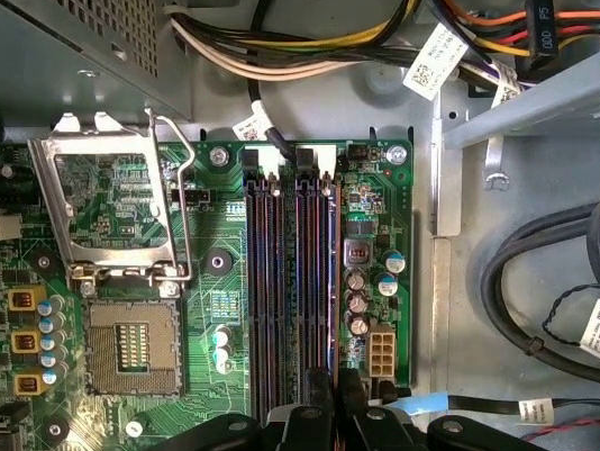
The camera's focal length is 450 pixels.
What's the z-distance of the spot at pixel column 248, row 350 from the camera? (Unit: centimeters) No need to be exact. Just the number.

18

What is the depth value of the spot at pixel column 279, row 444? (Unit: centimeters) No need to be exact. Just the number.

10

Could you estimate how far the spot at pixel column 480, row 146 is from the camera? (Unit: centimeters) No need to be exact. Just the number.

19

I want to know how far the spot at pixel column 352, row 288 is from the camera. (Unit: centimeters) No need to be exact. Just the number.

18

How far does the camera sit from the spot at pixel column 382, row 150? (Unit: centimeters) No need to be exact. Just the number.

18

The spot at pixel column 578, row 317 nearer to the lens than the spot at pixel column 74, row 132?

No.

